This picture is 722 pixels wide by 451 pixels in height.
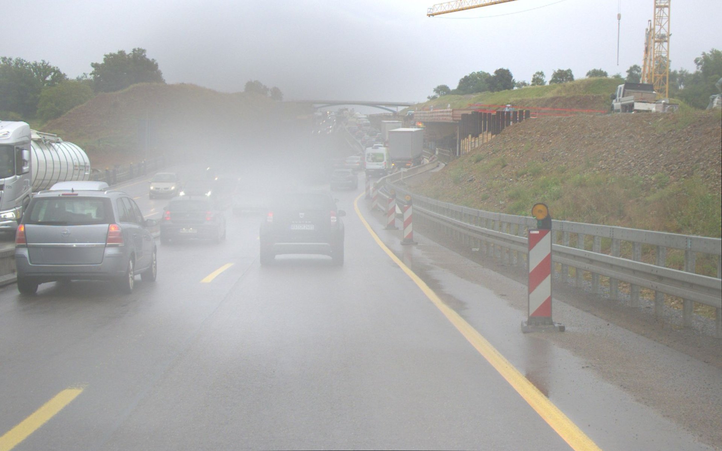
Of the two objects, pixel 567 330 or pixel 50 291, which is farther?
pixel 50 291

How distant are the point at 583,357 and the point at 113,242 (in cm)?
843

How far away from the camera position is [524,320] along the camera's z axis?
49.3 feet

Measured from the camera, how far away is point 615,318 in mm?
17064

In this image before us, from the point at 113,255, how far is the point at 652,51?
8.38 m

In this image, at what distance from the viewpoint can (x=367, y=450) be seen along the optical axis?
796 centimetres

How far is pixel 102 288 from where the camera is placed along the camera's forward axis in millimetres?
18903

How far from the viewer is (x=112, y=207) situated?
18.9m

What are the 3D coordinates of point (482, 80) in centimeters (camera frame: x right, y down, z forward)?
(145, -164, 1515)

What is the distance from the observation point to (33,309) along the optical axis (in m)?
18.0

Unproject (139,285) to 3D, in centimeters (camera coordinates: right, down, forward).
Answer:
(-333, 98, 1957)

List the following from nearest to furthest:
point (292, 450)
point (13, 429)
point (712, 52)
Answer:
point (292, 450) → point (13, 429) → point (712, 52)

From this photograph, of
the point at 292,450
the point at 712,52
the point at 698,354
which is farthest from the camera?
the point at 712,52

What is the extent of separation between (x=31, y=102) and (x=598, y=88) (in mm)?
8401

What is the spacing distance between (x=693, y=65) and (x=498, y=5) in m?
2.31

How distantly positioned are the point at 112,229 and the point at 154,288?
1.06 meters

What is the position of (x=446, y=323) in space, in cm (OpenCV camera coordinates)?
(103, 120, 1513)

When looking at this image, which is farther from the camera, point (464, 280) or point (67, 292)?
point (67, 292)

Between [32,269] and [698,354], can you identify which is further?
[32,269]

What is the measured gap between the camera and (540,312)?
14.9 metres

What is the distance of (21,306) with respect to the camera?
18765 millimetres

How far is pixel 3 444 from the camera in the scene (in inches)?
321

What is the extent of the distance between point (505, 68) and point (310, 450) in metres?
8.01
